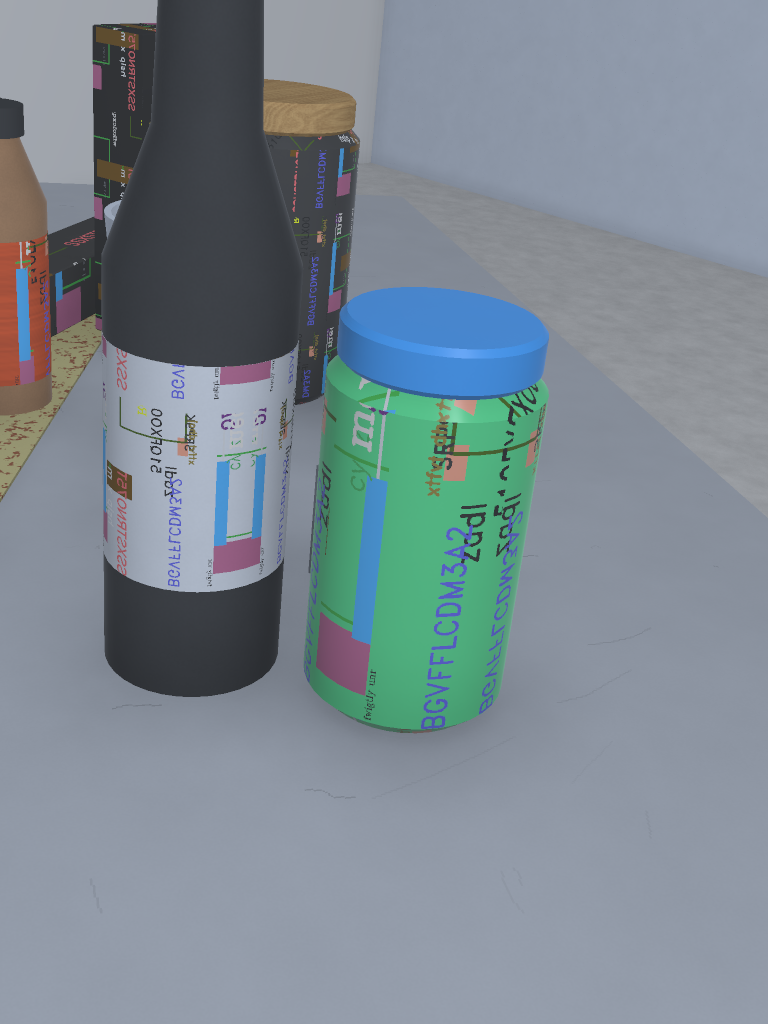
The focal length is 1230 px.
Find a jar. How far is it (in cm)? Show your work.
Location: (422, 504)
Endpoints: (410, 732), (444, 289)
Apparent size = sqrt((444 - 410)**2 + (732 - 289)**2) = 444 px
Real size ~ 14.0 cm
Depth = focal length * real size / apparent size = 1230 * 14.0 / 444 = 38.8 cm
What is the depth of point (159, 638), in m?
0.395
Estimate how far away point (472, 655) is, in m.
0.385
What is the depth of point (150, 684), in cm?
40.4
